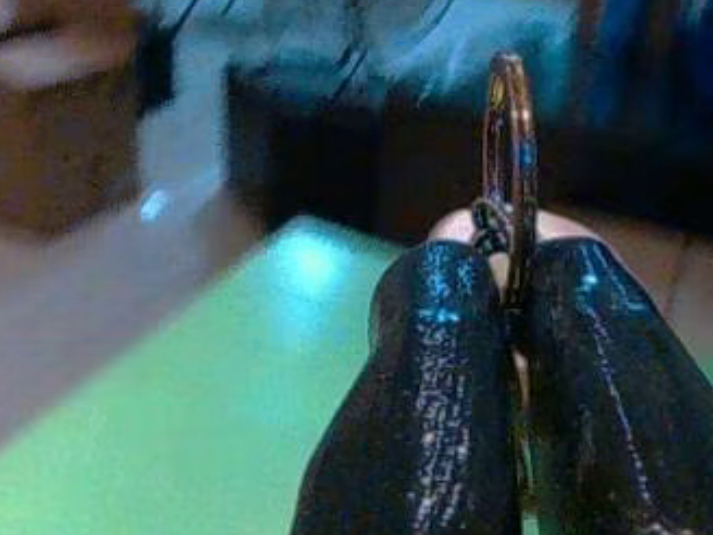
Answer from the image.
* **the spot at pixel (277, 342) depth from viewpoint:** 52 centimetres.
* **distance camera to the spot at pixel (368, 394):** 7 centimetres.
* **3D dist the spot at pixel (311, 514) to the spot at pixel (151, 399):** 42 centimetres.
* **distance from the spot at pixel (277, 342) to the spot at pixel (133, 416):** 10 centimetres.
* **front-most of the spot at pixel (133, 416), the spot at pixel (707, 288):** The spot at pixel (133, 416).
